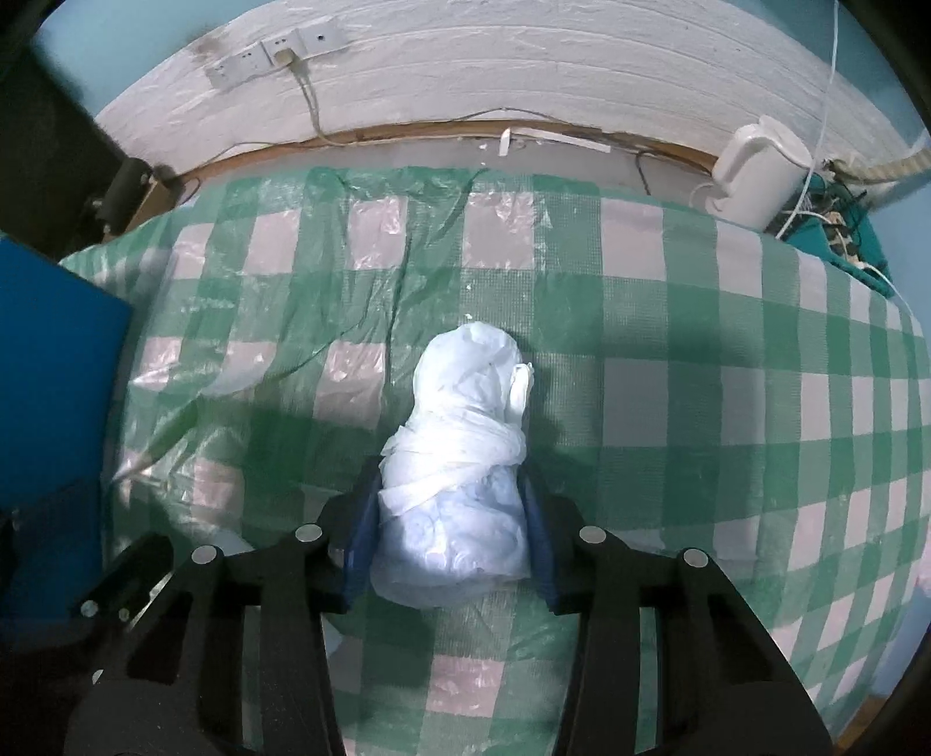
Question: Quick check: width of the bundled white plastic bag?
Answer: 39 millimeters

